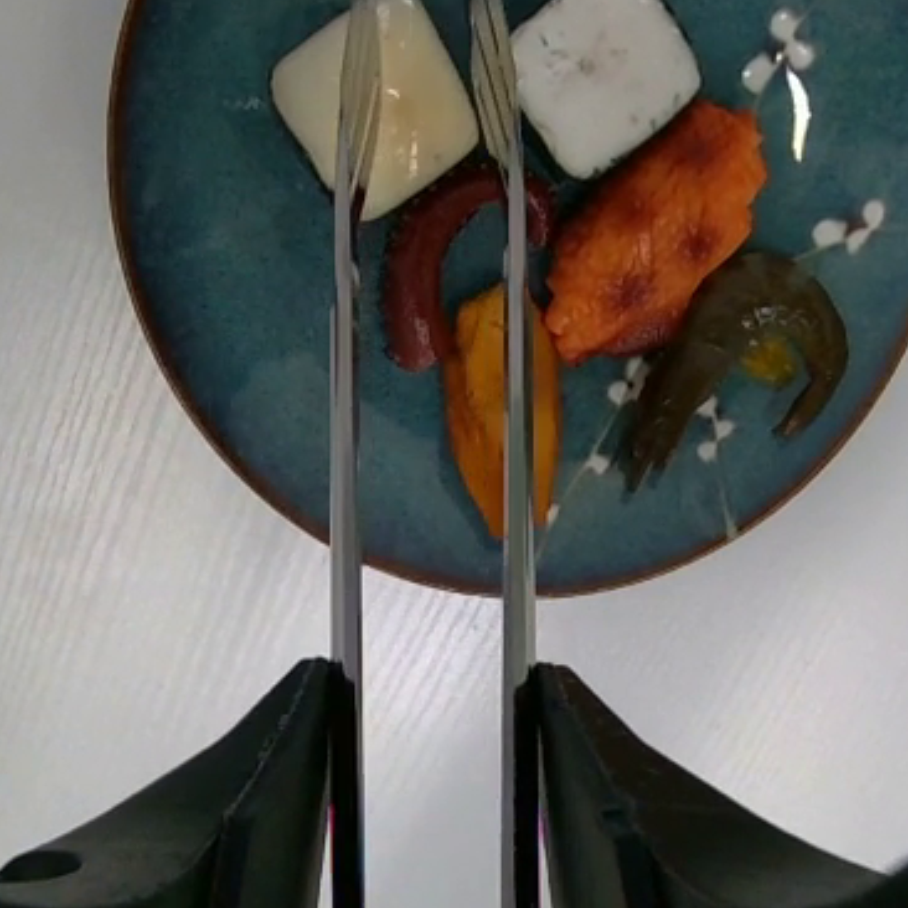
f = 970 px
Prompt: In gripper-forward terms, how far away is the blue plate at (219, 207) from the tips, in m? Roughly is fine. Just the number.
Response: 0.14

